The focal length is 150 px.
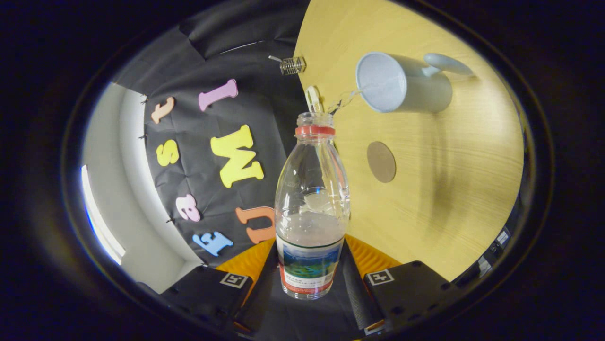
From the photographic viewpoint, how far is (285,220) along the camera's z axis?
0.10 m

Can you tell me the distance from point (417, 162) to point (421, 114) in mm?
97

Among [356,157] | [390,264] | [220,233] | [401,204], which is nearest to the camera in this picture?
[390,264]

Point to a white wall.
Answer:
[123,189]

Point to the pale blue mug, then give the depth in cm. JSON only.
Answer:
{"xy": [401, 83], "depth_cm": 9.0}

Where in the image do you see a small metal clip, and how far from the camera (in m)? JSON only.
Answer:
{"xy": [292, 65], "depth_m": 0.477}

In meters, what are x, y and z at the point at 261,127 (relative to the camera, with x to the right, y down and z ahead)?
(-0.242, -0.303, 0.768)

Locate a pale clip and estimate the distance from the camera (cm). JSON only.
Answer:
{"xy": [313, 99], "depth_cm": 57.9}

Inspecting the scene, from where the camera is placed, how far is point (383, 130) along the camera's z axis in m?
0.29

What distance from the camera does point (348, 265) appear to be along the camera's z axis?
94 millimetres

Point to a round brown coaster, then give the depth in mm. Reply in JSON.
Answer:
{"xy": [381, 161], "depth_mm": 331}

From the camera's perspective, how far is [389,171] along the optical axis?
1.030ft

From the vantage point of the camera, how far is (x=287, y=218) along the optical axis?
102 millimetres

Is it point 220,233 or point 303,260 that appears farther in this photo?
point 220,233

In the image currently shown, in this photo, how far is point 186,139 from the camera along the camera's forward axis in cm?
77.3

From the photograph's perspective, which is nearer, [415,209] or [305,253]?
[305,253]

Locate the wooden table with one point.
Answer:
[453, 198]

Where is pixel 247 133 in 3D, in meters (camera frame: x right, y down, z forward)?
(-0.324, -0.268, 0.774)

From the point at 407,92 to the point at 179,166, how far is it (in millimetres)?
1222

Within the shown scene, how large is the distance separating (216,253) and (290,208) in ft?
4.50

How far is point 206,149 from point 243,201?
0.43m

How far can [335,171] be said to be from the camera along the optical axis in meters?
0.10

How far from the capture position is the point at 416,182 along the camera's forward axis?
0.777ft
